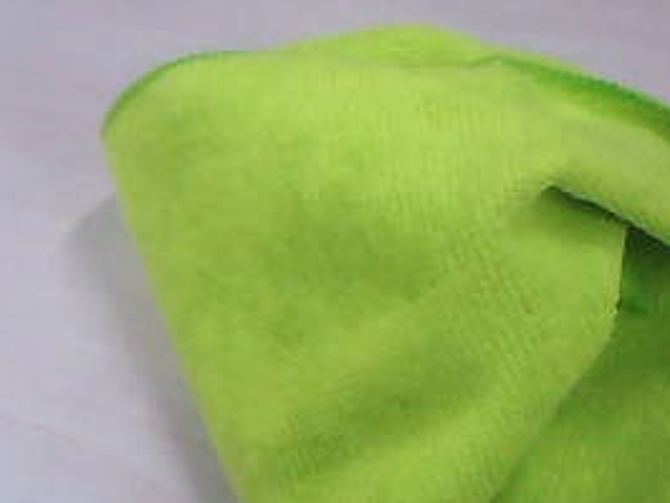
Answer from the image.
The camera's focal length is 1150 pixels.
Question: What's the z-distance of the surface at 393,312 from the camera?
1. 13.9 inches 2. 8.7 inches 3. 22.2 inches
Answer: 2

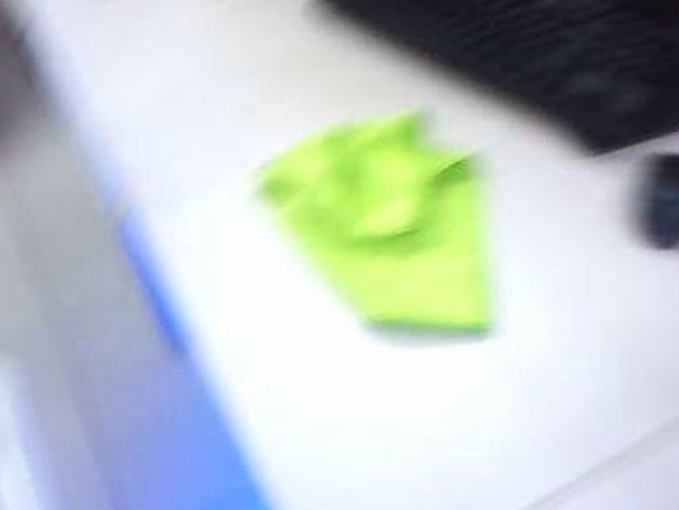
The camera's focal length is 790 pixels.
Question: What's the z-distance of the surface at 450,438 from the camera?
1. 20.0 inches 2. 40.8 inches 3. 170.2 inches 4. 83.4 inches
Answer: 1

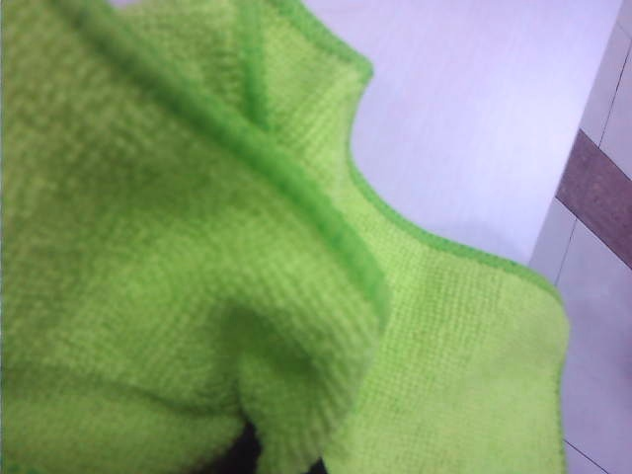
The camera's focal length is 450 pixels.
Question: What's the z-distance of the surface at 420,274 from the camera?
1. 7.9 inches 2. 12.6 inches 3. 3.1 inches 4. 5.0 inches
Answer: 4

